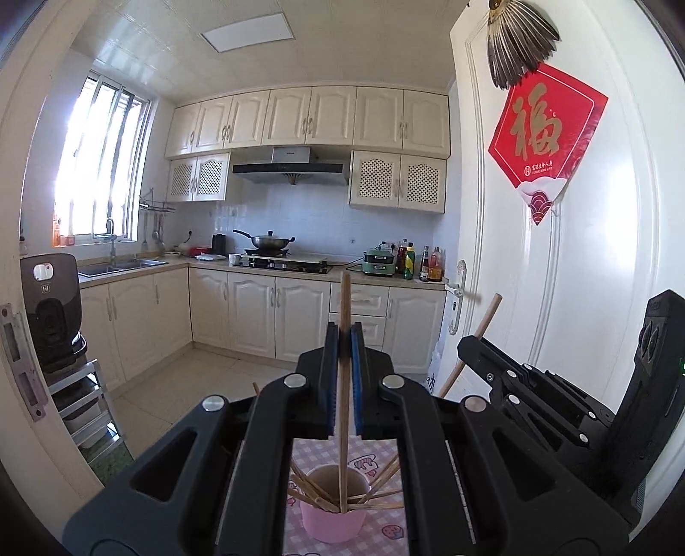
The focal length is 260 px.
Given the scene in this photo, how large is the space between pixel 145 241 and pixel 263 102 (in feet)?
5.290

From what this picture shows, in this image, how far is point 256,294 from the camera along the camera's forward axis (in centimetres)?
185.4

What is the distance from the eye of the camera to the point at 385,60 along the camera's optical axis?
141.2 centimetres

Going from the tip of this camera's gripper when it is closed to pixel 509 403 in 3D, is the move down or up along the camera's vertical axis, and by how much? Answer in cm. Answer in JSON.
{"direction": "down", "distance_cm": 2.8}

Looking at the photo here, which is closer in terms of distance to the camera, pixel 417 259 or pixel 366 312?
pixel 366 312

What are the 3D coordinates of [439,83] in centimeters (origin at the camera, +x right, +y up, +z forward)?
(72.0, 137.7, 158.5)

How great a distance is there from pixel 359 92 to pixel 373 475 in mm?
2209

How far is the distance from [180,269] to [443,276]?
78.79 inches

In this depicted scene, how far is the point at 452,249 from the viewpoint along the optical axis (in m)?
1.717

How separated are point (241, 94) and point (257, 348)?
2.153 metres

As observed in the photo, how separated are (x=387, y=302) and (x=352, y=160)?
3.595 feet

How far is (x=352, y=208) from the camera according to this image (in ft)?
7.359

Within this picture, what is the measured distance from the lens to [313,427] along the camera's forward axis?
65 mm

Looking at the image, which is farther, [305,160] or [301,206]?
[301,206]

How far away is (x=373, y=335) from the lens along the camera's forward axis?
1807 millimetres

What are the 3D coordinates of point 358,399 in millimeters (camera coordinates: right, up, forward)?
(4, -42, 74)

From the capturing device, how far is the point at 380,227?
7.347 feet

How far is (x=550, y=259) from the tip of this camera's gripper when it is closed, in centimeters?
48.9

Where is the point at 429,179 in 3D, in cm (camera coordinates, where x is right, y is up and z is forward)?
(65.1, 64.7, 190.2)

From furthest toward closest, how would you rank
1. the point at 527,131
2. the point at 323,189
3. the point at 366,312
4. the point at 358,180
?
1. the point at 323,189
2. the point at 358,180
3. the point at 366,312
4. the point at 527,131

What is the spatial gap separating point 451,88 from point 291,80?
4.184 feet

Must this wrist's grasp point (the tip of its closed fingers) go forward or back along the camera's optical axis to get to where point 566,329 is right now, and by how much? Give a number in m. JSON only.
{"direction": "forward", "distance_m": 0.213}

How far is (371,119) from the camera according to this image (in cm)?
177.9

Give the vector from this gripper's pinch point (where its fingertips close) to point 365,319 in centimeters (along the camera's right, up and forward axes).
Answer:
(14.2, -35.0, 166.8)

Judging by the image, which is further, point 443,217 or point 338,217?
point 338,217

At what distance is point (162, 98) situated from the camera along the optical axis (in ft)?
5.531

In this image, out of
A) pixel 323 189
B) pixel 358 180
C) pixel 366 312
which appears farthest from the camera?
pixel 323 189
